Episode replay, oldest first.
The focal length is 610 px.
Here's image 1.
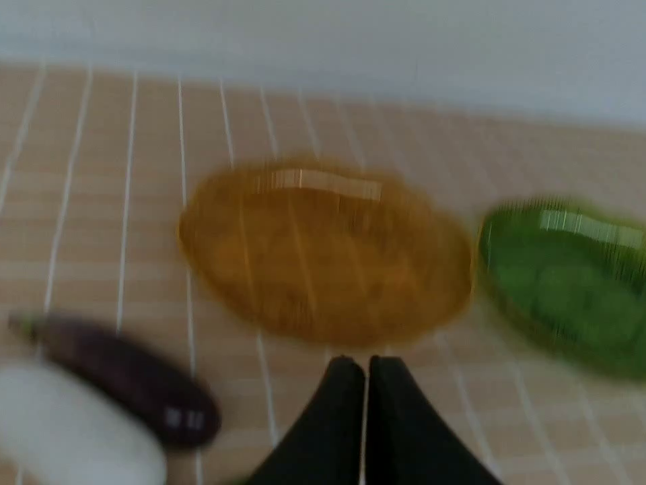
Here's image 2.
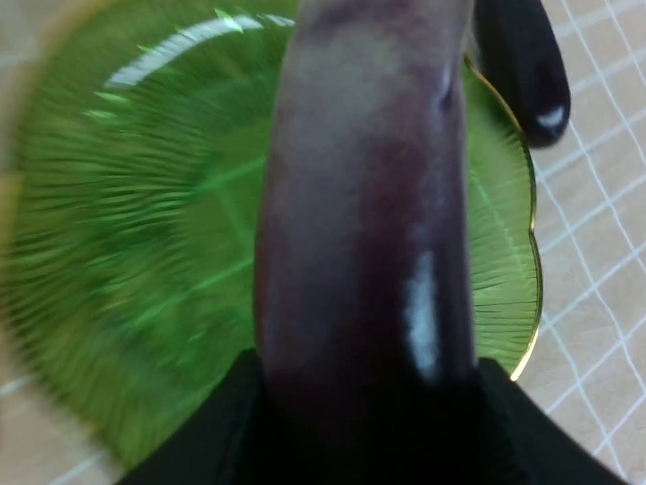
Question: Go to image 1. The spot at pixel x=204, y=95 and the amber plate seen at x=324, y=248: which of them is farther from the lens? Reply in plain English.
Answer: The spot at pixel x=204, y=95, it's more distant.

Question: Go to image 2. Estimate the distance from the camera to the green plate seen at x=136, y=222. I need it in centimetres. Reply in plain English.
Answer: Estimated at 27.3 centimeters.

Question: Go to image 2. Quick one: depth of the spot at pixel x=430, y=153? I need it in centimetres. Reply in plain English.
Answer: Depth: 9.4 centimeters.

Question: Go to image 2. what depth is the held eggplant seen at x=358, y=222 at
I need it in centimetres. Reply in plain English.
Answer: Roughly 9.3 centimeters.

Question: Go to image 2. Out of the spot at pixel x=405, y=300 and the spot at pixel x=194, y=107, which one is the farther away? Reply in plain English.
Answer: The more distant is the spot at pixel x=194, y=107.

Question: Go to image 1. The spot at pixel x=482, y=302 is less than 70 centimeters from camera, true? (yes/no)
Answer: yes

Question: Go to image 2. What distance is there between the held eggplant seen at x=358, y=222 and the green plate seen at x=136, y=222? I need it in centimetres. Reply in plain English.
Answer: That's roughly 20.0 centimeters.

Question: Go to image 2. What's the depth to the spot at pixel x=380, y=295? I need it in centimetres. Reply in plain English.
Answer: It's about 9.2 centimeters away.

